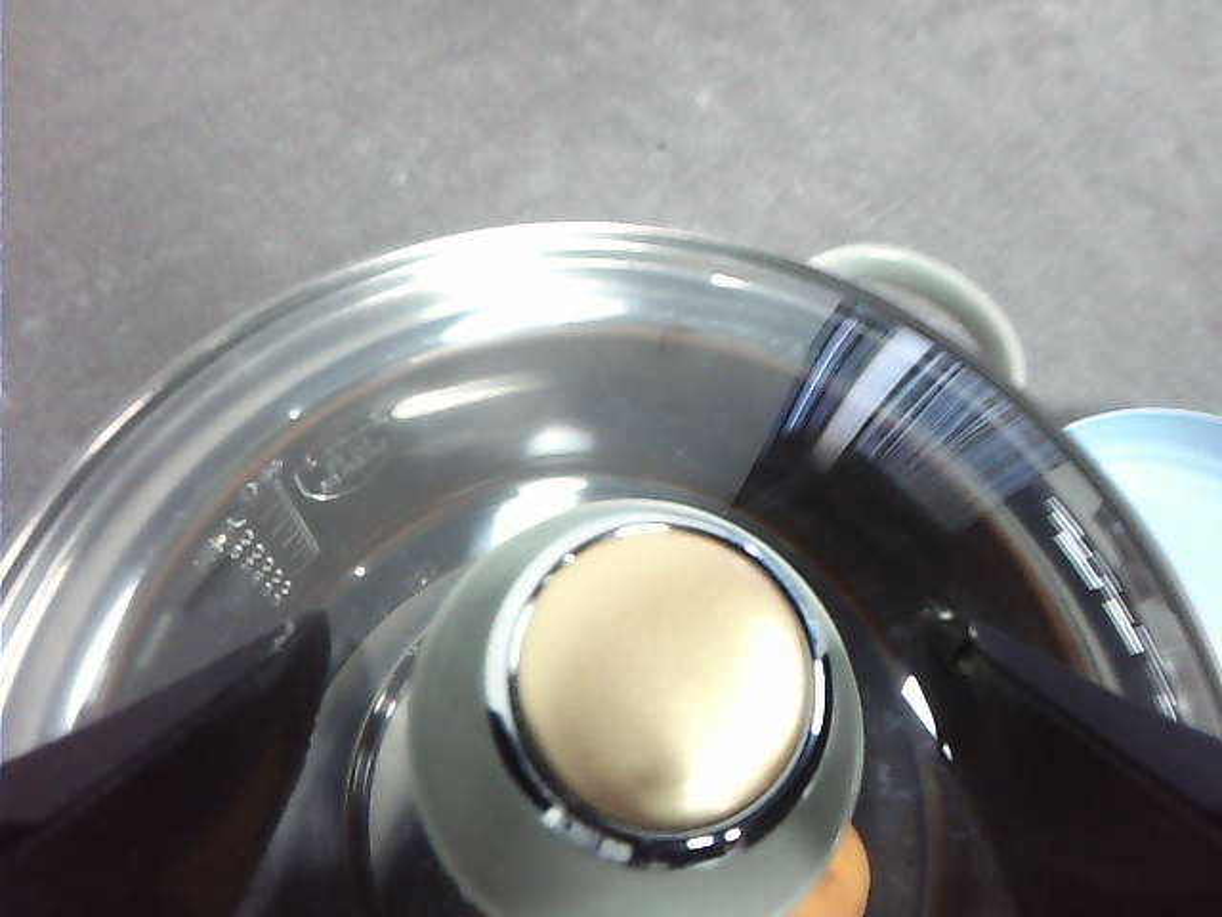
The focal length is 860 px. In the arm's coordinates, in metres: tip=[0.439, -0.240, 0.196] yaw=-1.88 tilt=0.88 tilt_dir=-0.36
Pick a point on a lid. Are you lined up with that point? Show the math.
Lid: pixel (468, 386)
Going straight down, the gripper lands at: (624, 634)
Gap right in the picture: about -0.035 m
Gap up in the picture: about 0.077 m
Picture right, in the arm's axes = (cos(yaw), sin(yaw)) = (cos(-1.88), sin(-1.88)) = (-0.304, -0.953)
Picture up, in the arm's axes = (-sin(yaw), cos(yaw)) = (0.953, -0.304)
Move = gap right * picture right + gap up * picture up = -0.035 * (-0.304, -0.953) + 0.077 * (0.953, -0.304) = (0.084, 0.010) m
Goal = tip + move = (0.439, -0.240) + (0.084, 0.010) = (0.523, -0.230) m
Distance to move = sqrt(0.084^2 + 0.010^2) = 0.085 m
Lined up (within 0.02 m)? 0.085 >= 0.02, so no
